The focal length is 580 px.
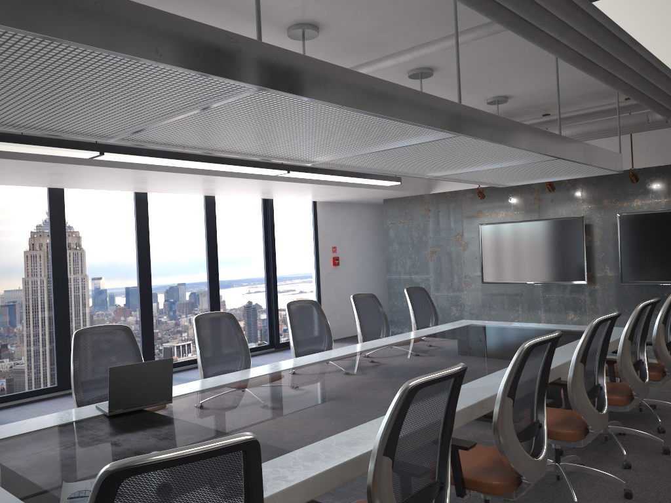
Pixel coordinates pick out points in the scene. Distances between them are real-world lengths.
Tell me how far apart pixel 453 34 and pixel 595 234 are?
488cm

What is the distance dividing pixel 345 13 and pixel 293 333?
9.00 feet

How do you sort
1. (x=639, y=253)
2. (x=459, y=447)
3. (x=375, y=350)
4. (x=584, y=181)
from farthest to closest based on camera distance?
(x=584, y=181) → (x=639, y=253) → (x=375, y=350) → (x=459, y=447)

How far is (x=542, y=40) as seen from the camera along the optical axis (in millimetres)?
3462

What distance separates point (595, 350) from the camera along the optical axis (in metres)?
3.73

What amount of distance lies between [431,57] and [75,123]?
343 centimetres

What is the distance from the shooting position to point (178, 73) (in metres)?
2.23

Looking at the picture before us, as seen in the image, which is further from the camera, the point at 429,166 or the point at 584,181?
the point at 584,181

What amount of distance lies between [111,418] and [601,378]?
118 inches

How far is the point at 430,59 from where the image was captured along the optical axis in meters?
5.38

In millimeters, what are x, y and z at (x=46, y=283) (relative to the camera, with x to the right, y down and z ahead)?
(-3528, 396, 7103)

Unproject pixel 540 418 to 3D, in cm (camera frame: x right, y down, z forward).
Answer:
(107, 87, 301)

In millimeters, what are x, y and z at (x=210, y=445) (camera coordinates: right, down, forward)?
(-294, 454, 1359)

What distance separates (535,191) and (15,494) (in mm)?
7947

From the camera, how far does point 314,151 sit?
4.07 meters

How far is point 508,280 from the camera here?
29.2 ft

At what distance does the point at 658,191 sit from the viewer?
7.58 metres

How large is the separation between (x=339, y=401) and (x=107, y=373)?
1683 millimetres

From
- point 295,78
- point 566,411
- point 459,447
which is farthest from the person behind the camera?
point 566,411

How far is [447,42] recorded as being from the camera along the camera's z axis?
437 centimetres

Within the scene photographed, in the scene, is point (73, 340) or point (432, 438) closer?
point (432, 438)

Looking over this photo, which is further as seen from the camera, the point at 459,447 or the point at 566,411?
the point at 566,411

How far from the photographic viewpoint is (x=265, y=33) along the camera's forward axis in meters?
4.56
